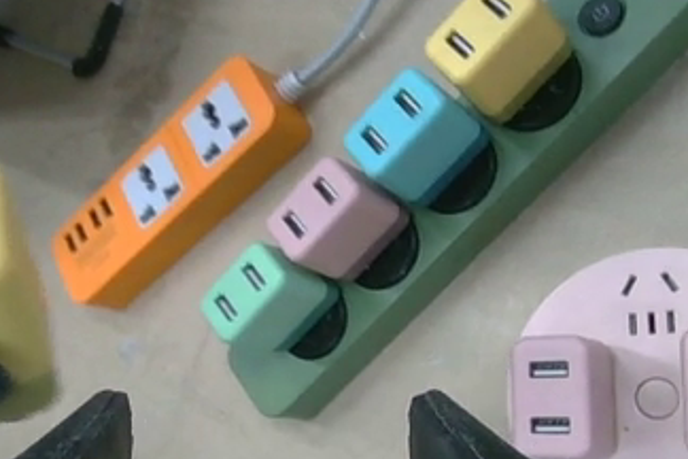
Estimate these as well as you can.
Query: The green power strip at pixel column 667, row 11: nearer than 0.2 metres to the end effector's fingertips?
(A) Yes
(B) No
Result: B
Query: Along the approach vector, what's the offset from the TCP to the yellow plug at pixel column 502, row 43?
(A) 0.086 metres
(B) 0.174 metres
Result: B
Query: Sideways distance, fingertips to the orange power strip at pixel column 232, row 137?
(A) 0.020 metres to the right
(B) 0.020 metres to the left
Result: B
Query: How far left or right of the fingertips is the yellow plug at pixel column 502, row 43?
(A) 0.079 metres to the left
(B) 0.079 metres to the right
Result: B
